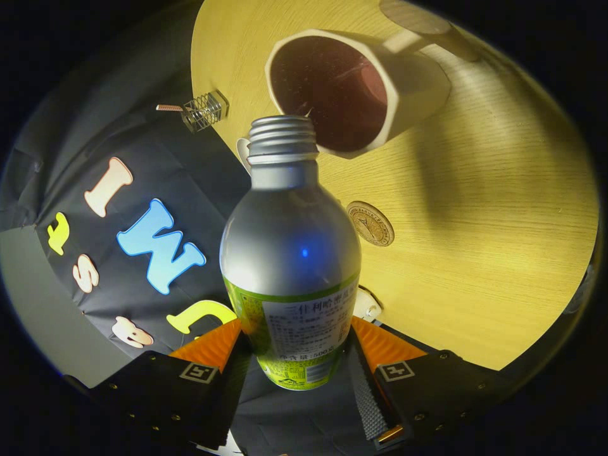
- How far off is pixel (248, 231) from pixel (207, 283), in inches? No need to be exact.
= 29
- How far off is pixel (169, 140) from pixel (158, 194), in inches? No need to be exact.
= 11
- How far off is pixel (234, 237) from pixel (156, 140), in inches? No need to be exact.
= 36
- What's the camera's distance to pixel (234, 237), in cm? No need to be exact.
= 8
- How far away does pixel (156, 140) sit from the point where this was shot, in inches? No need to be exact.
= 24
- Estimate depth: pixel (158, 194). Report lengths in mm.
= 620
